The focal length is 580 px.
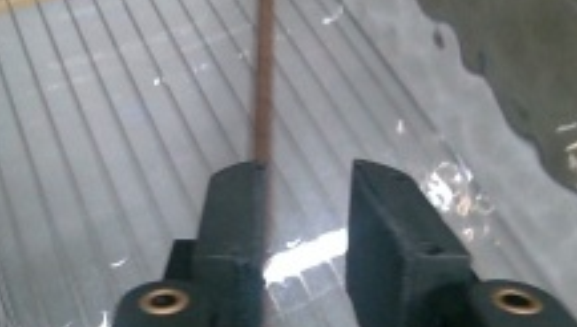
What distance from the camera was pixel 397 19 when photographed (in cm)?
20.9

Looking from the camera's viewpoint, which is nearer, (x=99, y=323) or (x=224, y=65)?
(x=99, y=323)

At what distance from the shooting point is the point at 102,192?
18.1cm

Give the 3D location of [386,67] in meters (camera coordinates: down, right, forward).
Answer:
(-0.036, 0.036, 0.218)

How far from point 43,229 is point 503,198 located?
0.145 meters

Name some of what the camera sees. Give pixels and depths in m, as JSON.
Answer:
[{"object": "thin brown chopstick", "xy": [264, 25], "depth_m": 0.223}]

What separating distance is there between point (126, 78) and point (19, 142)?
0.140 ft

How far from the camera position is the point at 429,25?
0.639ft

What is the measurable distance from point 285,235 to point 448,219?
0.174ft

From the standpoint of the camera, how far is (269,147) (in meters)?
0.196

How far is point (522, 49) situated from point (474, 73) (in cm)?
2.1

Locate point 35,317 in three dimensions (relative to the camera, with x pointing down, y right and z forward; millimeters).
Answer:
(44, -72, 159)

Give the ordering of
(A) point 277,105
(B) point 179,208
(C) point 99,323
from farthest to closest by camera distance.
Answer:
(A) point 277,105 > (B) point 179,208 > (C) point 99,323

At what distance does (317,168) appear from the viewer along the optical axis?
0.193 m

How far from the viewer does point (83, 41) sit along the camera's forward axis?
0.211 meters

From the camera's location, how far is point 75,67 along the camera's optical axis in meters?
0.204

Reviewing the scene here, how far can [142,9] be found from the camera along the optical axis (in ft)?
0.726

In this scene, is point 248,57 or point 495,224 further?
point 248,57
